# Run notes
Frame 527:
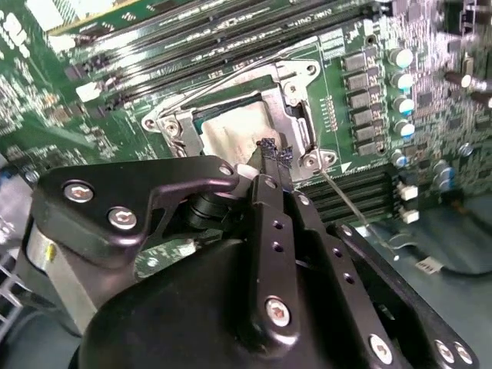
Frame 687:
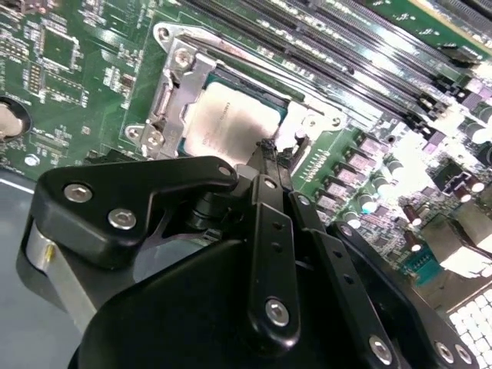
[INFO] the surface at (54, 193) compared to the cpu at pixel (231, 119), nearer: surface at (54, 193)
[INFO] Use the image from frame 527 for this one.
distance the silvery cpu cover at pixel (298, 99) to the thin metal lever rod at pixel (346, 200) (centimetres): 7.5
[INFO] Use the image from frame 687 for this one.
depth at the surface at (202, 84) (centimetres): 14.4
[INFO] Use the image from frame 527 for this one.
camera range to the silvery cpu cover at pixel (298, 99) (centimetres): 16.6
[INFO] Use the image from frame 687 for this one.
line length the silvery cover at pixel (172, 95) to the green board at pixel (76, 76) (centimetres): 5.1
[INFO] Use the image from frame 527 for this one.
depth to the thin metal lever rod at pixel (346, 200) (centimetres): 19.8
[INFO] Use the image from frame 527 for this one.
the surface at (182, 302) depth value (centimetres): 6.3
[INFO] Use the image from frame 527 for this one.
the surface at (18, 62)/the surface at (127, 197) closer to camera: surface at (127, 197)
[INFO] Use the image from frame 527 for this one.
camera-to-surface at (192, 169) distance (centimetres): 10.4
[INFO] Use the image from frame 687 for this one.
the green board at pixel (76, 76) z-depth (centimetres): 15.4
